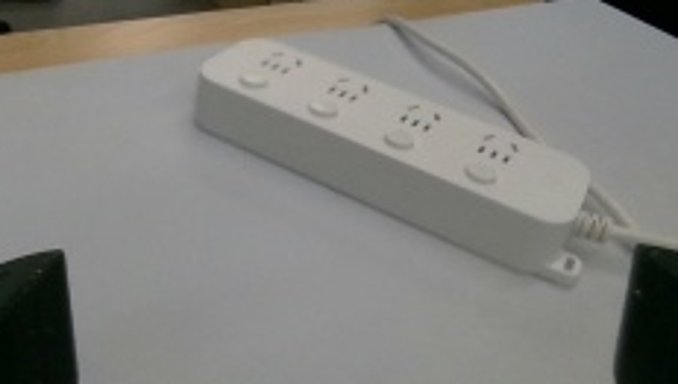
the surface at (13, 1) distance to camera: 185.1 cm.
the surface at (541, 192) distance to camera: 30.3 cm.
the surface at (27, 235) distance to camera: 26.0 cm.
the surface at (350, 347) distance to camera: 24.6 cm.
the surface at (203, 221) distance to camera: 28.8 cm.
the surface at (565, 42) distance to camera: 55.0 cm.
